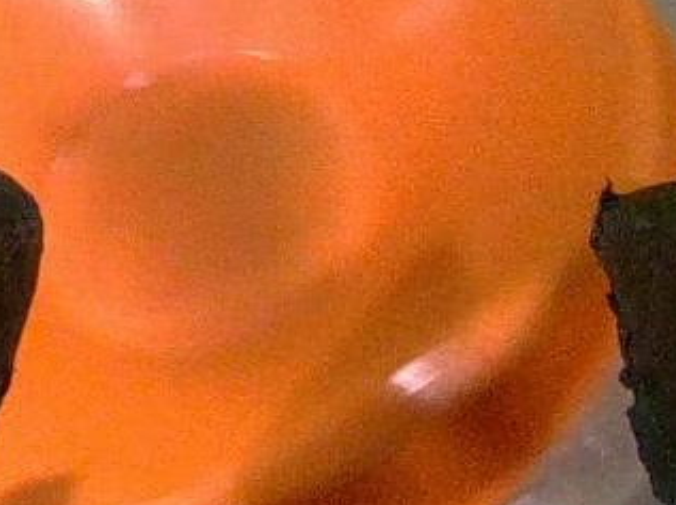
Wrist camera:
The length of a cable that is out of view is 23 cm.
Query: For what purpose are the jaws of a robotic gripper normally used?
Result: Grasping and holding objects
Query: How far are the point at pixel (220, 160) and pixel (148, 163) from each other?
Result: 1.8 centimeters
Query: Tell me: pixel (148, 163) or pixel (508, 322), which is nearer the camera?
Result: pixel (508, 322)
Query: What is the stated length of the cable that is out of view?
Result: The stated length of the cable is 23 cm.
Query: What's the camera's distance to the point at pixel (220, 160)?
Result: 19.8 centimeters
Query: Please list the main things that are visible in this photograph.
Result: Glossy orange object, two black gripper fingers, grey surface
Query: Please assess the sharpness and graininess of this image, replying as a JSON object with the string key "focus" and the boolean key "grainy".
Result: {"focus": "blurry", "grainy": true}
